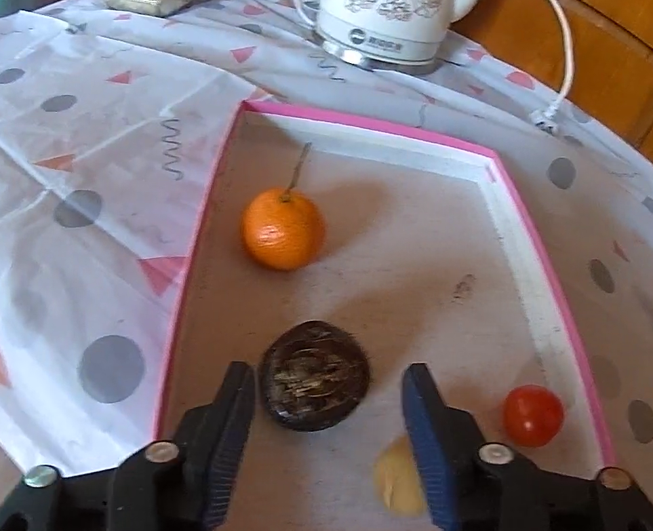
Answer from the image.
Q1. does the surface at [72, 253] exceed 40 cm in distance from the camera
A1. No

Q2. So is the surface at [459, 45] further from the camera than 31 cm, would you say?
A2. Yes

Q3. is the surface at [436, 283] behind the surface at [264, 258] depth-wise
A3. Yes

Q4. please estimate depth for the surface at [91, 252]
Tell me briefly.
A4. Estimated at 19.1 cm.

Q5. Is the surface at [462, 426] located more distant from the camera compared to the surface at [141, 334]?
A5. No

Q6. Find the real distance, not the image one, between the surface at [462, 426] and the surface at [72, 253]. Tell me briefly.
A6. About 19.7 cm.

